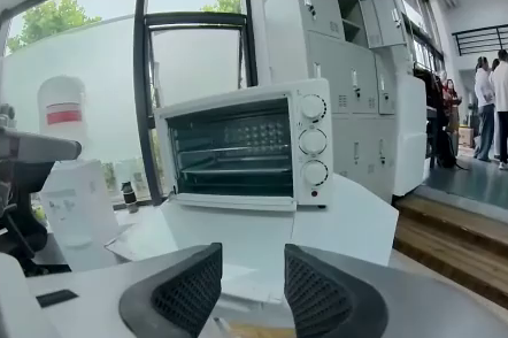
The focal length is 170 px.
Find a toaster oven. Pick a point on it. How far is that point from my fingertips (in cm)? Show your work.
Where the fingertips would meet: pixel (240, 240), depth: about 10.7 cm
Toaster oven: pixel (255, 147), depth: about 61.0 cm
Forward = object depth - fingertip depth = 61.0 - 10.7 = 50.3 cm
Right of the fingertips: about 2.4 cm
Down from the fingertips: about -9.3 cm
Total distance = sqrt(forward^2 + right^2 + down^2) = sqrt(50.3^2 + 2.4^2 + (-9.3)^2) = 51.2 cm
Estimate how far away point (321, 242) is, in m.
0.258
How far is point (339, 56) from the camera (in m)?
0.832
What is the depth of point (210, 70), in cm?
139.7
